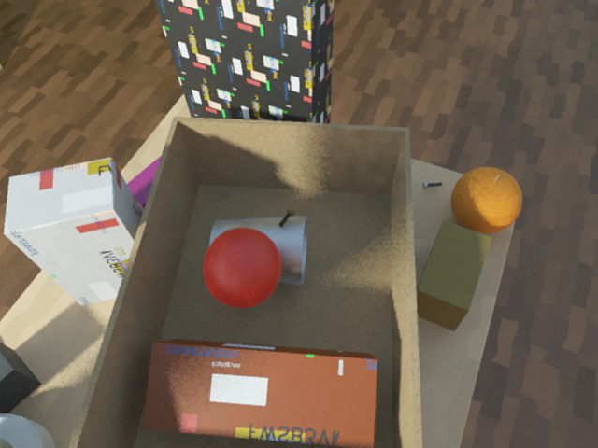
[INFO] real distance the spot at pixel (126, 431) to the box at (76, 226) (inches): 8
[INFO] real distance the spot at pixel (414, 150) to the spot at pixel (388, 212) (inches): 49
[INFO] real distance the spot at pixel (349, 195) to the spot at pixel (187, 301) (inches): 9
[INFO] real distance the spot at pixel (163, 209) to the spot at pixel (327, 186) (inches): 8
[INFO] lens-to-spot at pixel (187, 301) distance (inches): 21
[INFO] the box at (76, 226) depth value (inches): 17
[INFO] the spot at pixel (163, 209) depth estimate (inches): 20
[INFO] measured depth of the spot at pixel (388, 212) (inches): 24
